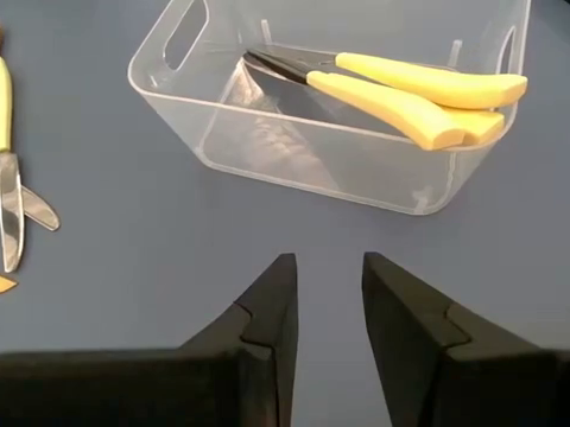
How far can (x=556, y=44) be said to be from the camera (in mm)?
271

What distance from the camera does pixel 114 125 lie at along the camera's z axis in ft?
1.012

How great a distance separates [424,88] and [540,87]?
5.45 inches

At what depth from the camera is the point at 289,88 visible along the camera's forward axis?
29.1 cm

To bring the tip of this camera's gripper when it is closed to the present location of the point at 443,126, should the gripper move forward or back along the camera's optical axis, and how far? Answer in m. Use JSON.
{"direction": "forward", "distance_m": 0.041}

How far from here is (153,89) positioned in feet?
0.726

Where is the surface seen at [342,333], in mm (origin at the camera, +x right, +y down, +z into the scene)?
(31, 66, 210)

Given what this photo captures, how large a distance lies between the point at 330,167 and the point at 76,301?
180 millimetres

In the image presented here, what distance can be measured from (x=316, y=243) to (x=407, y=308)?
165 millimetres

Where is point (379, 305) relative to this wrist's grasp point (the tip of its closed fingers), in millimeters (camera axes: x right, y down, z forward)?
(10, 3, -23)

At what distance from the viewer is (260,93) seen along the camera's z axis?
29.5 centimetres

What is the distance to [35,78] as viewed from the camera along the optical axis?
35.1 centimetres

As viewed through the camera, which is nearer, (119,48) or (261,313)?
(261,313)

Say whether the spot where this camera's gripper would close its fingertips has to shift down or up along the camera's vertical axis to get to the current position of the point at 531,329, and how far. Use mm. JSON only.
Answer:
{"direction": "down", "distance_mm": 42}

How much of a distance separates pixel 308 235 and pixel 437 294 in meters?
0.163

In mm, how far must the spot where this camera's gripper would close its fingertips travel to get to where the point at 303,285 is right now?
119

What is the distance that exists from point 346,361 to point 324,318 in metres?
0.025

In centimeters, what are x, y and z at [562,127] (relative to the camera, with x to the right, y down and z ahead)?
(17.7, -5.5, 24.2)

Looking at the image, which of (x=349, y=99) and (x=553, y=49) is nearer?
(x=349, y=99)

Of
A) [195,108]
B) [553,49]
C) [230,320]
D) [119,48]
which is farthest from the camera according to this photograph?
[119,48]

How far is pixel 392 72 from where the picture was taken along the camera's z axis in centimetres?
18.9

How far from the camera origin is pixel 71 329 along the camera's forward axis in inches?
9.36

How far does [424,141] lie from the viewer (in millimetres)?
153

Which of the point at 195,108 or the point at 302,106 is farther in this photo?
the point at 302,106

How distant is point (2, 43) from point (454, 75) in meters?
0.429

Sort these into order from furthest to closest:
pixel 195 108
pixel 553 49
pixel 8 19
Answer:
1. pixel 8 19
2. pixel 553 49
3. pixel 195 108

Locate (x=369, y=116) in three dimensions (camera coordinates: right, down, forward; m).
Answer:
(0.059, -0.067, 0.267)
